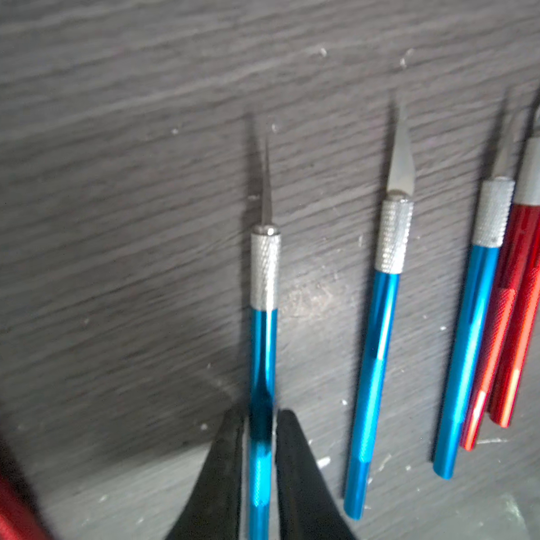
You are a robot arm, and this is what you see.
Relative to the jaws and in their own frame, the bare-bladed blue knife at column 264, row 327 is zero centimetres to the right, three centimetres up and one centimetre forward.
